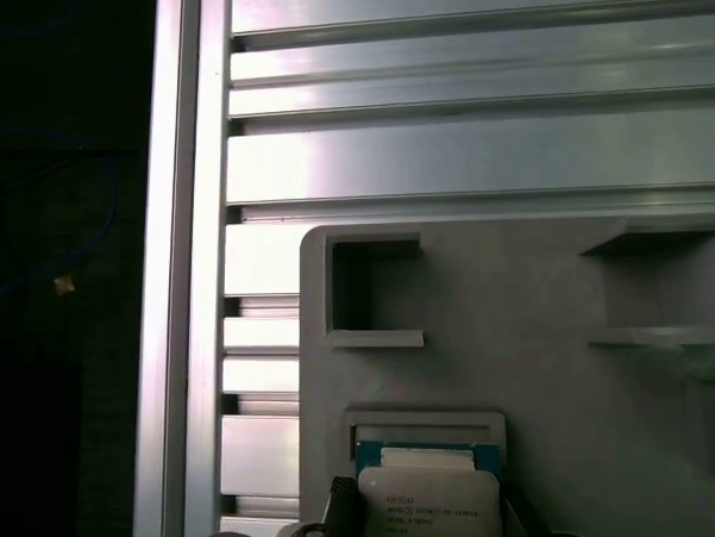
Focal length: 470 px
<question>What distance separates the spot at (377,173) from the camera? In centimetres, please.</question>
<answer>About 19.8 centimetres</answer>
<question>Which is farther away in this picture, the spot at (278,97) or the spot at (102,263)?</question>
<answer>The spot at (102,263)</answer>
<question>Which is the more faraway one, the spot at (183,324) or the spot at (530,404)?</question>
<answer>The spot at (183,324)</answer>
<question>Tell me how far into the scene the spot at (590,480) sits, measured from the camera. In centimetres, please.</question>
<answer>About 16.7 centimetres</answer>
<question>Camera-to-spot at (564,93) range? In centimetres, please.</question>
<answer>About 19.4 centimetres</answer>
